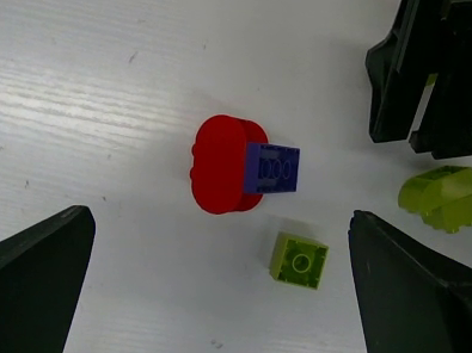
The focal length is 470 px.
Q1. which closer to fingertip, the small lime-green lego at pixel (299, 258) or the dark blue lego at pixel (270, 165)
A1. The dark blue lego.

